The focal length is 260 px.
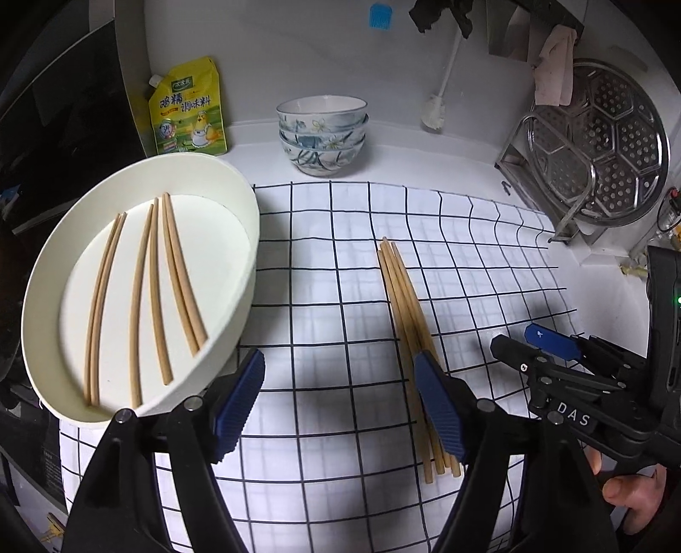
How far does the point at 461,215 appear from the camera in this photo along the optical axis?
1.027 feet

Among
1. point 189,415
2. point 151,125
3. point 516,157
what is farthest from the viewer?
point 516,157

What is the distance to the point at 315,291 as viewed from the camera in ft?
0.811

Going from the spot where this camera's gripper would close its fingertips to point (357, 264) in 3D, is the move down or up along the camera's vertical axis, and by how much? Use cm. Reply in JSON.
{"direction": "up", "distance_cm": 5.6}

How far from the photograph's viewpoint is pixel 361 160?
0.379 meters

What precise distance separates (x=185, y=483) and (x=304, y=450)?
155 millimetres

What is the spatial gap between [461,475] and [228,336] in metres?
0.226

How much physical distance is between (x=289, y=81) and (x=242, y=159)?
147 millimetres

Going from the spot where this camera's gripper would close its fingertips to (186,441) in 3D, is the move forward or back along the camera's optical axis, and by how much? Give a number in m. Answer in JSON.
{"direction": "back", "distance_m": 0.076}

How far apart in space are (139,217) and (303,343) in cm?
25.4

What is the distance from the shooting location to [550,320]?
0.852 ft

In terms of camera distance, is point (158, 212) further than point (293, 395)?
Yes

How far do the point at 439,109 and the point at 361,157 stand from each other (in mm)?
167

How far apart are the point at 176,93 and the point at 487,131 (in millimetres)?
565

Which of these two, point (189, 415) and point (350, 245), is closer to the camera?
point (189, 415)

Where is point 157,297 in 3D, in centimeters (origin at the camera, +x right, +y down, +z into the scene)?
(-16.6, 1.1, 19.5)

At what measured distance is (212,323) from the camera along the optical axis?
0.193 meters

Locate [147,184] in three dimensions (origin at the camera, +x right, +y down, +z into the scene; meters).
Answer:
(-0.240, -0.125, 0.241)

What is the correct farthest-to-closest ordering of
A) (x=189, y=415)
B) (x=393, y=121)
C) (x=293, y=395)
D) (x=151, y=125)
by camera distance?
(x=393, y=121), (x=151, y=125), (x=293, y=395), (x=189, y=415)

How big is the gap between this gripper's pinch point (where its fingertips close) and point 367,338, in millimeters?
102

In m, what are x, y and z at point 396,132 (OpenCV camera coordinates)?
(0.099, -0.270, 0.397)

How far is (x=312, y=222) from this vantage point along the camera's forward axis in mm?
287

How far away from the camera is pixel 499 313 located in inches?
10.19

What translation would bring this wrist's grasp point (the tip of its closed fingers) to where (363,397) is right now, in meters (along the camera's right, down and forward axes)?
(0.019, 0.059, 0.071)

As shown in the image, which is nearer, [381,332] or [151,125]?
[381,332]

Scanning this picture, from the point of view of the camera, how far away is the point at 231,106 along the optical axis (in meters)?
0.321

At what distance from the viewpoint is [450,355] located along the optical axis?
22.8 cm
